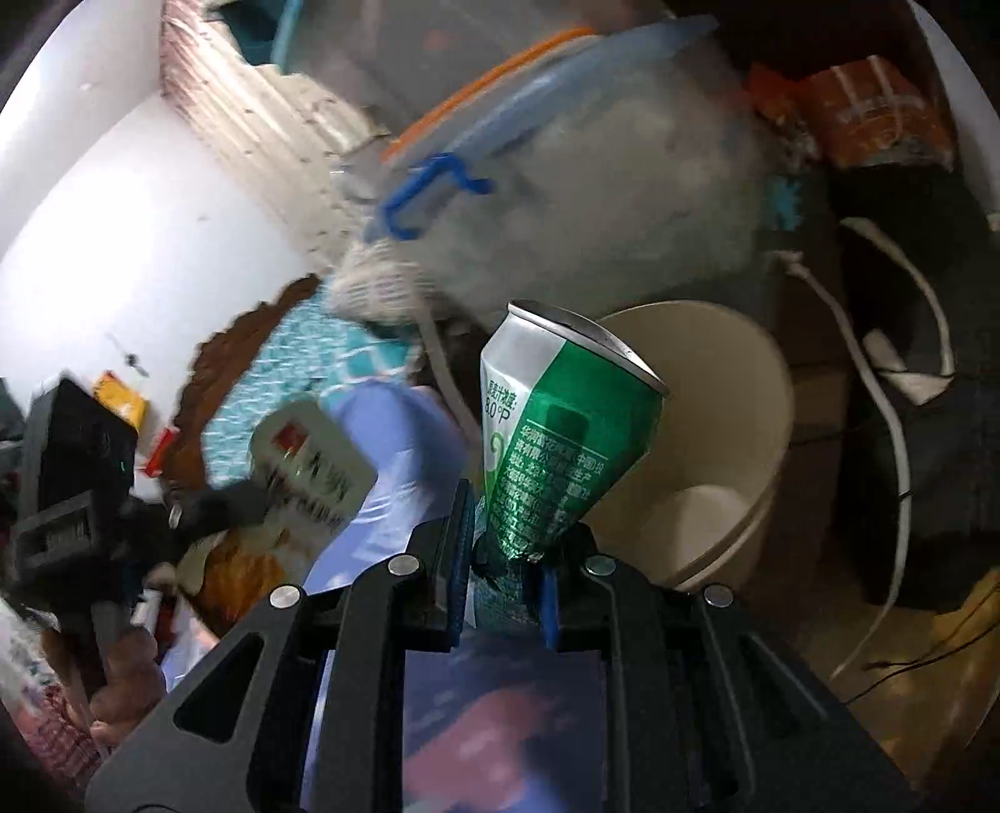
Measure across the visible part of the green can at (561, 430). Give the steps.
Real size ≈ 3.7 cm
Opposite edges: (486, 432), (656, 429)
Apparent size = √((656 − 486)² + (432 − 429)²) = 170 px
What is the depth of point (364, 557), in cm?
27.4
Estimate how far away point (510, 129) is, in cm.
23.5
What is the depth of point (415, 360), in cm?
67.4
